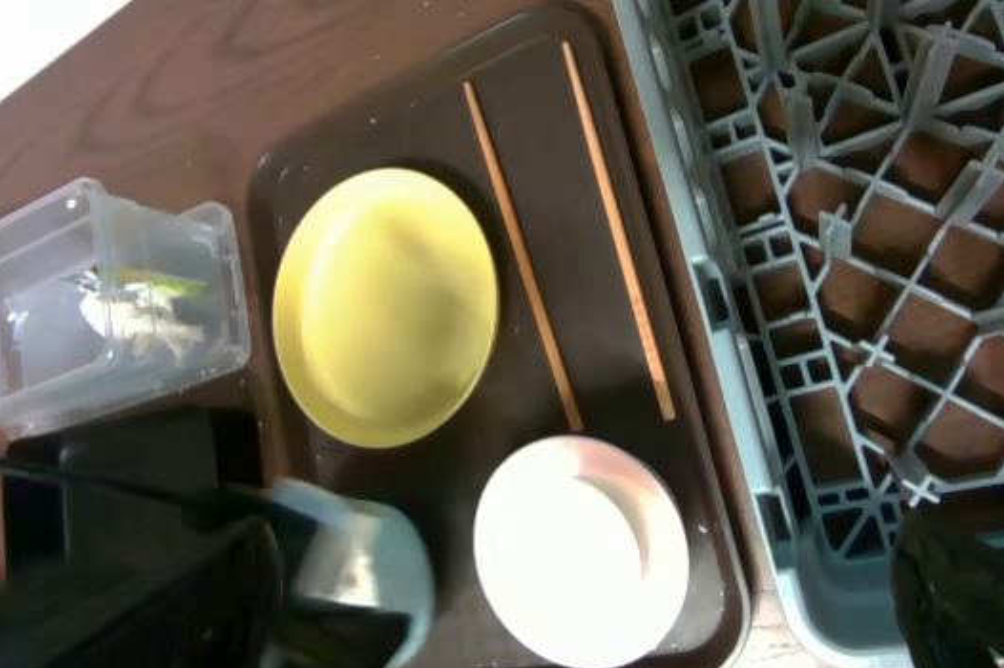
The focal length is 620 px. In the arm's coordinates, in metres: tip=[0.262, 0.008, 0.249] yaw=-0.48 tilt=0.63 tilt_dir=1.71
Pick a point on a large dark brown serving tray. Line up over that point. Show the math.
Large dark brown serving tray: pixel (401, 126)
Where the gripper would land: (732, 457)
Offset right in the picture ≈ -0.236 m
Offset up in the picture ≈ 0.207 m
Picture right, in the arm's axes = (cos(yaw), sin(yaw)) = (cos(-0.48), sin(-0.48)) = (0.887, -0.462)
Picture up, in the arm's axes = (-sin(yaw), cos(yaw)) = (0.462, 0.887)
Move = offset right × picture right + offset up × picture up = -0.236 × (0.887, -0.462) + 0.207 × (0.462, 0.887) = (-0.114, 0.293) m
Target = tip + move = (0.262, 0.008) + (-0.114, 0.293) = (0.148, 0.301) m
Distance to move = √((-0.114)² + 0.293²) = 0.314 m
Lined up before the move (within 0.02 m)? 0.314 ≥ 0.02, so no
